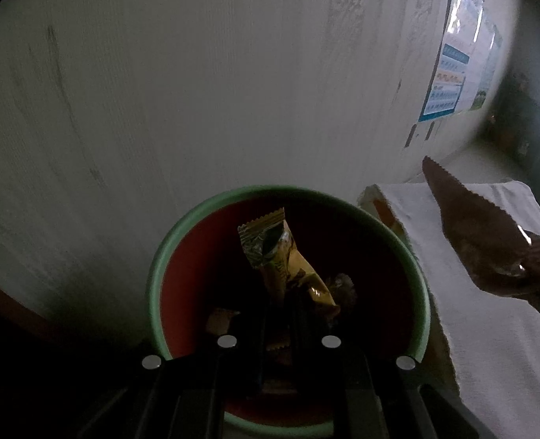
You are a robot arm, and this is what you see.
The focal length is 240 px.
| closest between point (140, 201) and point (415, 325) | Point (415, 325) |
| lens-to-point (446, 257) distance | 22.9 centimetres |
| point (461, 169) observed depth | 112.7 centimetres |
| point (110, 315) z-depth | 37.3 centimetres |
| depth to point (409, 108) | 52.2 centimetres |
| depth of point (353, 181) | 59.7 centimetres |
